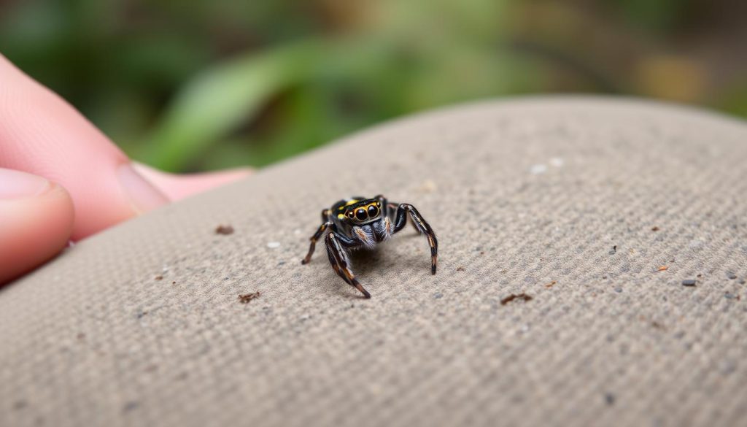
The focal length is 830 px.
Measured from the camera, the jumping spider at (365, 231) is 9 centimeters away.
